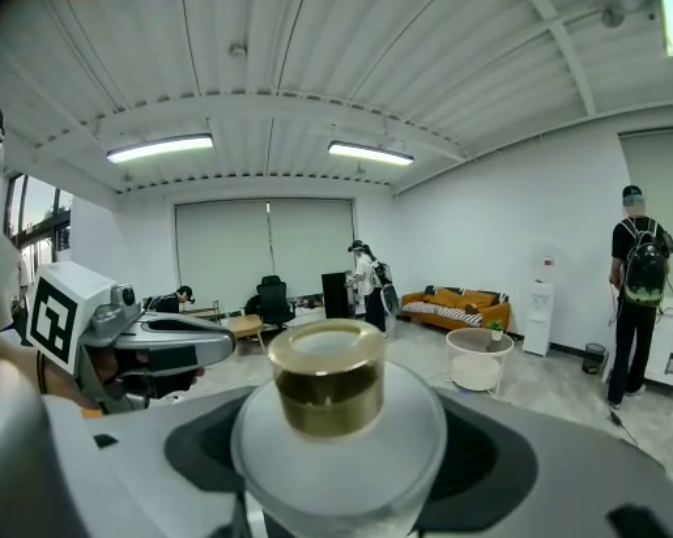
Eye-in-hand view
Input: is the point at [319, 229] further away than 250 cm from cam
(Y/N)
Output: Y
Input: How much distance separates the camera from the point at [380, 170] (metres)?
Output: Seen from the camera, the point at [380, 170] lies at a depth of 3.806 m.
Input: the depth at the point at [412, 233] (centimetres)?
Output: The camera sees the point at [412, 233] at a depth of 432.0 cm.
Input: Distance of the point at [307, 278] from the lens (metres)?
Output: In this image, the depth of the point at [307, 278] is roughly 4.229 m.
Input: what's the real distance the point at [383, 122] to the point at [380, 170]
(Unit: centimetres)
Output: As the crow flies, the point at [383, 122] to the point at [380, 170] is 172.9 cm.
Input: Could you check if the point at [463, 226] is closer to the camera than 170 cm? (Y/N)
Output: N
